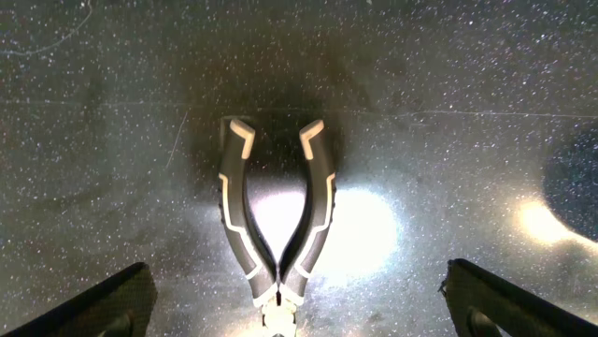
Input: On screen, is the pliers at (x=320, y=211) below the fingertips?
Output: No.
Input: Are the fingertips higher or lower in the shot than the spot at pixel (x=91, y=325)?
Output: In the shot, the fingertips appear higher than the spot at pixel (x=91, y=325).
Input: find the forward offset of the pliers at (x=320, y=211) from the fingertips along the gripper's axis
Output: The pliers at (x=320, y=211) is 2.2 in ahead.
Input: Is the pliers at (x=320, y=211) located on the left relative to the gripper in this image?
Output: No.
